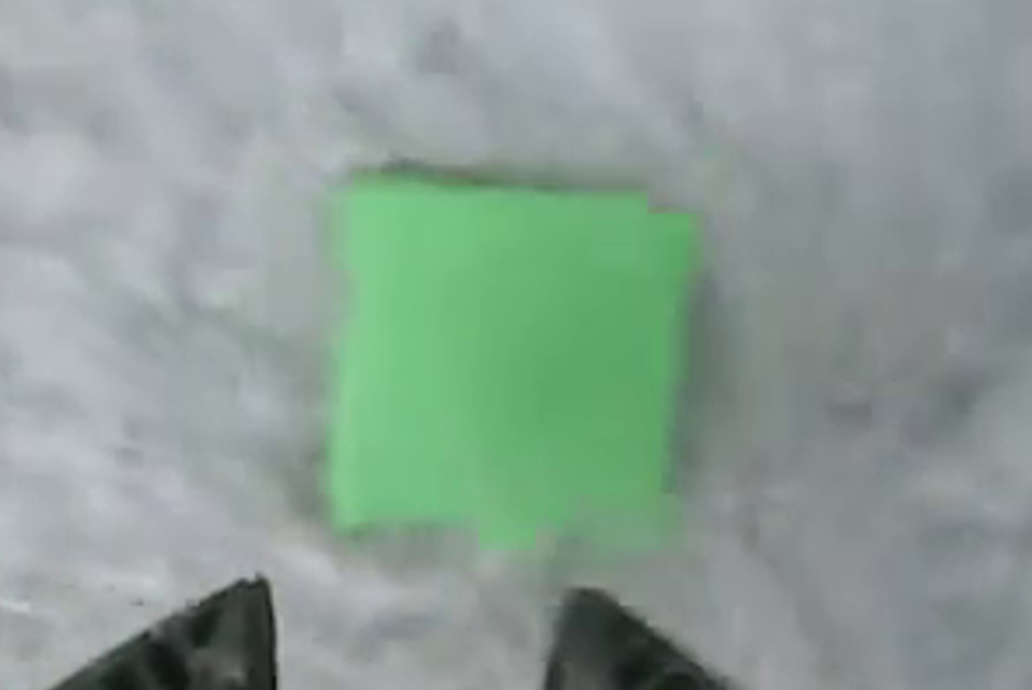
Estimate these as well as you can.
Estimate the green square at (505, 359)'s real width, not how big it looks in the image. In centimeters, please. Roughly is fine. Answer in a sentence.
For the green square at (505, 359), the width is 4 cm.
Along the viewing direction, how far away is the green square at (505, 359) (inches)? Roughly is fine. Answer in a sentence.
In camera coordinates, the green square at (505, 359) has a depth of 7 in.
